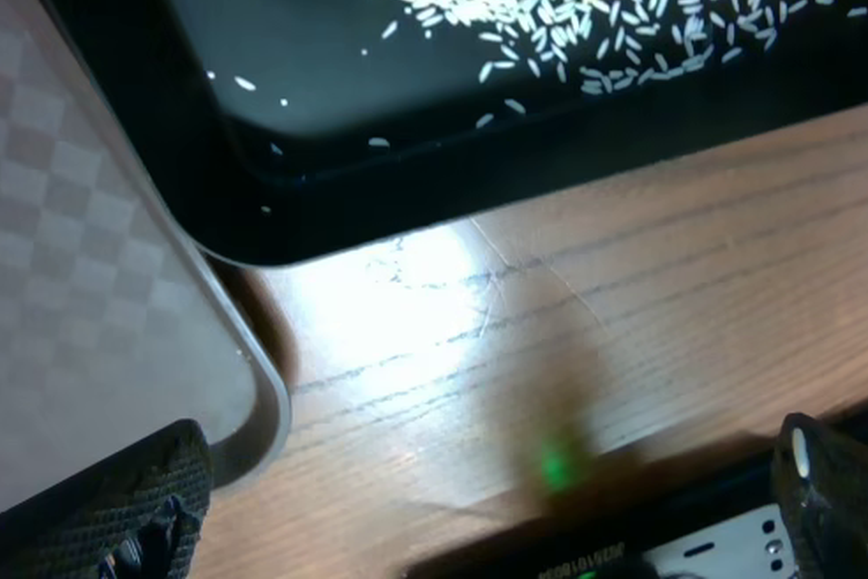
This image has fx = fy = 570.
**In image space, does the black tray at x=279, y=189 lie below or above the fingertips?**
above

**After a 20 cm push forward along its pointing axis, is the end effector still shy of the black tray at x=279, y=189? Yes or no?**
no

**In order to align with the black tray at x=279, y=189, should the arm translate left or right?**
left

